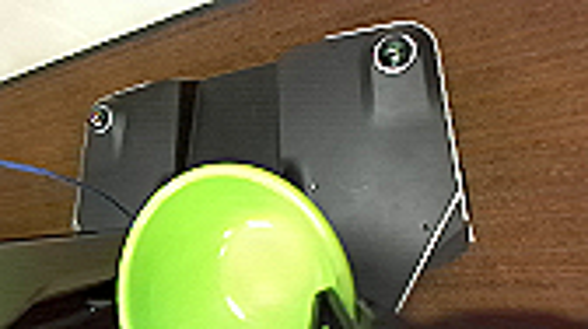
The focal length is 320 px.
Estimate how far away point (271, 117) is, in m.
0.52
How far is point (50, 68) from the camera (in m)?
1.08
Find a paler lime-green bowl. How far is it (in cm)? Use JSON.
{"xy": [232, 253], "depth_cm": 18.4}
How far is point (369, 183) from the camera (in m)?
0.41
